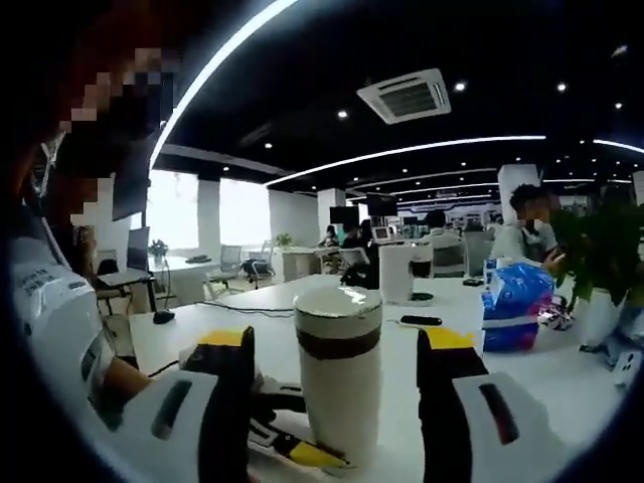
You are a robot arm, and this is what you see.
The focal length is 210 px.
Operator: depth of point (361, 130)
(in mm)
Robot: 3624
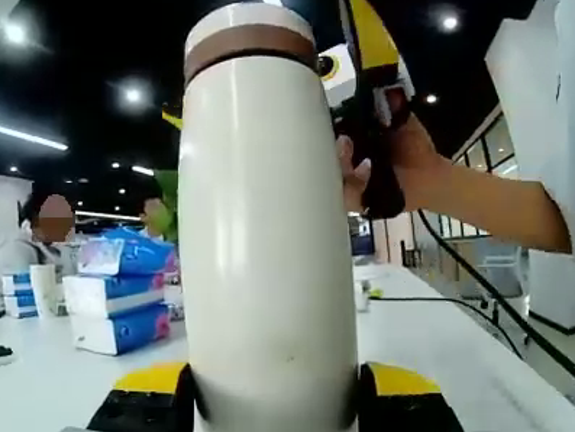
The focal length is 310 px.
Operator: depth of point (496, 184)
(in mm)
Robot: 265
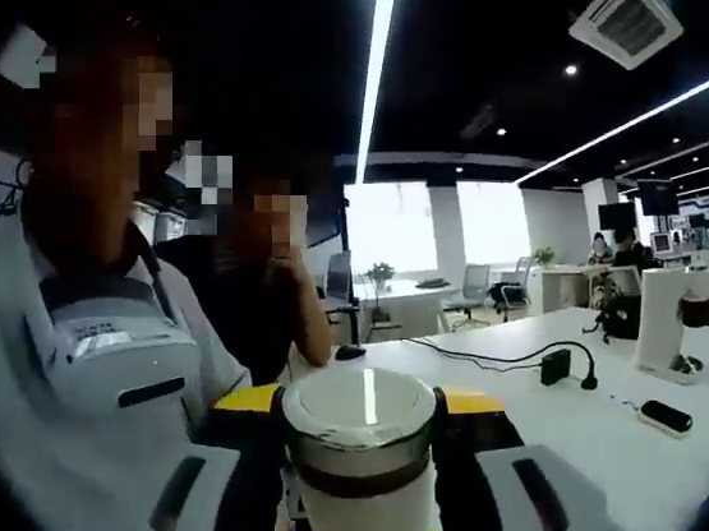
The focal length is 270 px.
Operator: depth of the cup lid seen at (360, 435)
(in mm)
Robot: 72
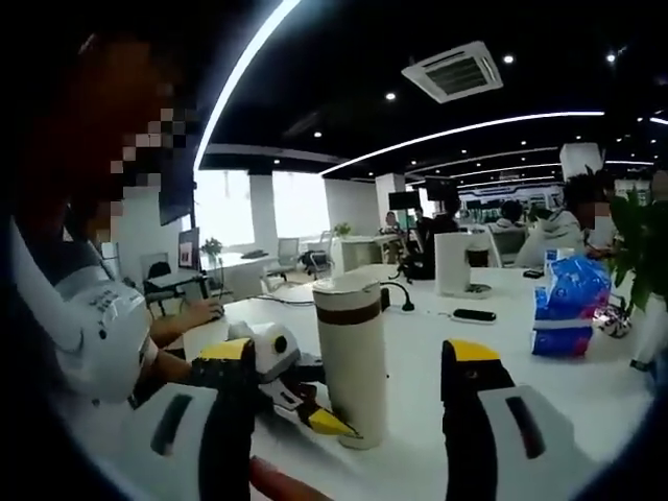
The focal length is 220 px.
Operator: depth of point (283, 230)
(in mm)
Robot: 5173
